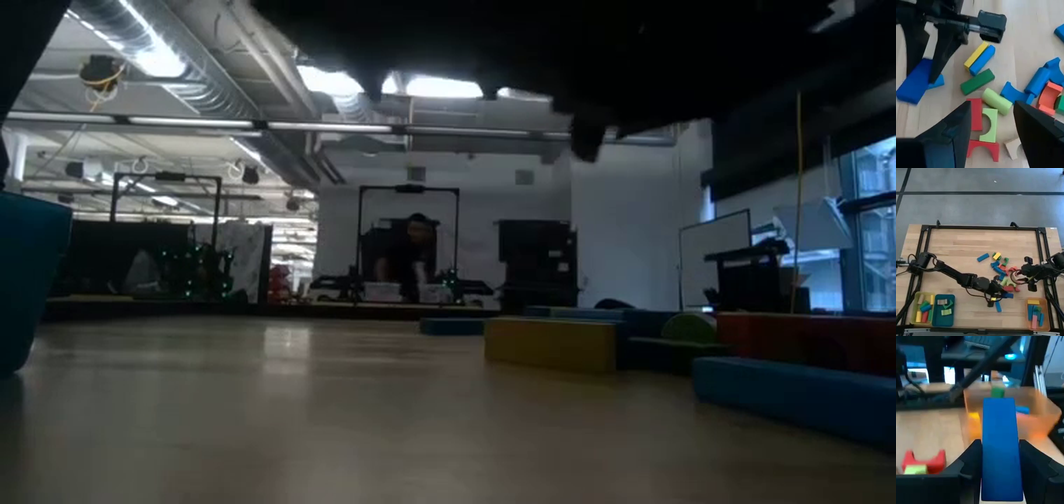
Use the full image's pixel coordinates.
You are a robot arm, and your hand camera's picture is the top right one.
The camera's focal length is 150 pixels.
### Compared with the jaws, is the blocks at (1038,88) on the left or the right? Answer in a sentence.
For the blocks at (1038,88), it's right.

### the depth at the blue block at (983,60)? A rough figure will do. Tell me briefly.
Looks like 33 centimetres.

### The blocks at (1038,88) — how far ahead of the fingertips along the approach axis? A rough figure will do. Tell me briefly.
Looks like 18 centimetres.

